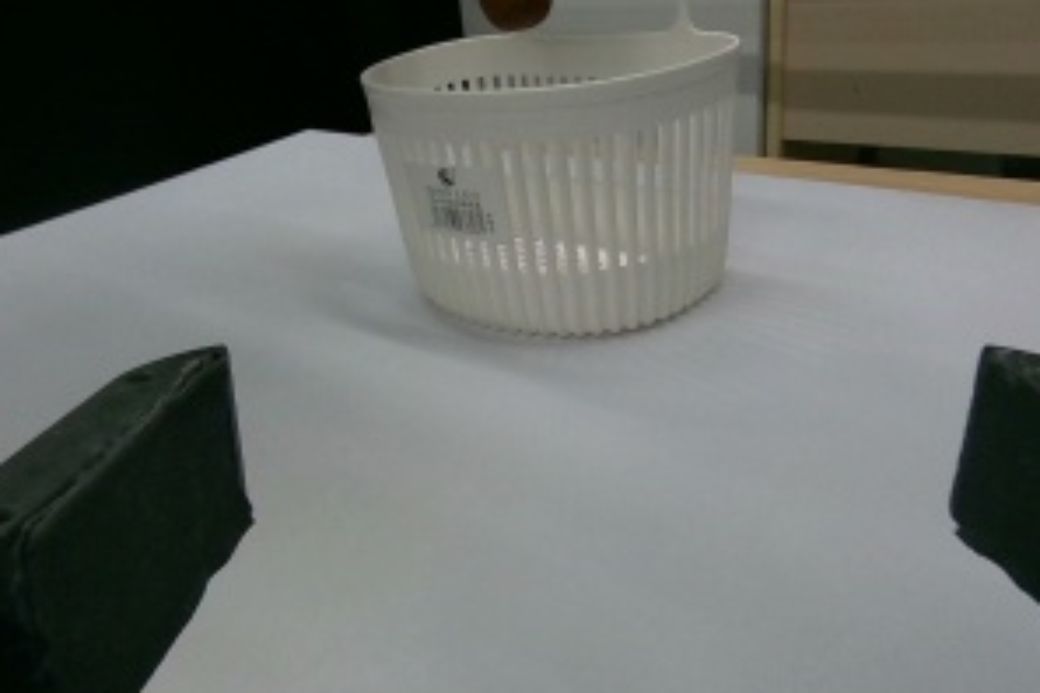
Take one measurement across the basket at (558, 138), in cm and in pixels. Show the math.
Real span ~ 15.7 cm
Edge pixels: (410, 260), (738, 45)
Span in the image = sqrt((738 - 410)**2 + (260 - 45)**2) = 392 px
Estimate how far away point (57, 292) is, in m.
0.423
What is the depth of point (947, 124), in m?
1.314
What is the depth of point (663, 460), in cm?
23.7
